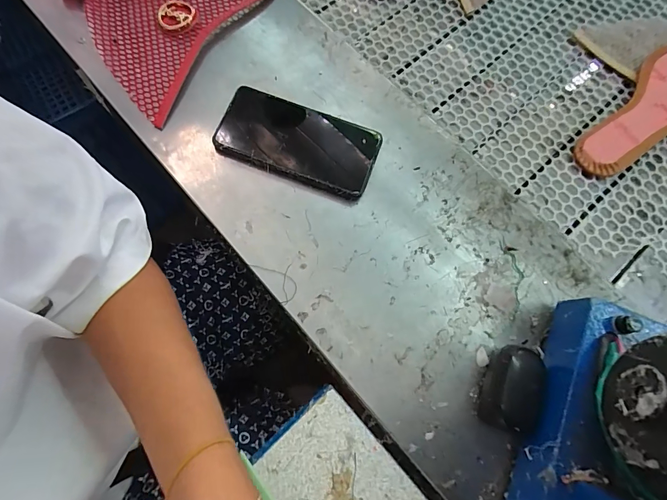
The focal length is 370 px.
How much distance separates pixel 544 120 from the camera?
447mm

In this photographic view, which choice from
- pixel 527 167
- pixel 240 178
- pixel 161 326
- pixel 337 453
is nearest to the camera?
pixel 161 326

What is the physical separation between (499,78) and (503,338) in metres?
0.31

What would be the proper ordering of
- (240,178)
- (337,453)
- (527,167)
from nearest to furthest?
(337,453) < (240,178) < (527,167)

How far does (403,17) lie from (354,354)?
417mm

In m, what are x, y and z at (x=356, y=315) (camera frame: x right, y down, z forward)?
(0.019, 0.060, 0.347)

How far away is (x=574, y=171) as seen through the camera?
1.431ft

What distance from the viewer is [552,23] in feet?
1.59

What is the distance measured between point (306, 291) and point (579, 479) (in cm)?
24.1

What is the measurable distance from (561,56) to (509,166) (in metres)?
0.17

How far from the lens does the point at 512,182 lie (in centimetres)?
42.5

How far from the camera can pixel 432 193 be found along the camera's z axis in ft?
1.26

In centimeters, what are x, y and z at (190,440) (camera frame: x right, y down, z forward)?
(-7.8, 10.2, 19.4)

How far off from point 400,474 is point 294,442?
0.09m

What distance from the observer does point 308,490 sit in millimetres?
315

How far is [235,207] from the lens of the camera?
359 millimetres

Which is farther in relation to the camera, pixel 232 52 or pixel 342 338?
pixel 232 52

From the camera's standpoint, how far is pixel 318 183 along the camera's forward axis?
369 millimetres

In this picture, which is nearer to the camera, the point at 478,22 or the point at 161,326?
the point at 161,326

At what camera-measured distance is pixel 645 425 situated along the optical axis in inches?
9.46

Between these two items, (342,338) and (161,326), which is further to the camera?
(342,338)

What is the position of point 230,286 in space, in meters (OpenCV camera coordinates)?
(-0.138, 0.048, 0.471)

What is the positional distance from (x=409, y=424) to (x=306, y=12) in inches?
17.86
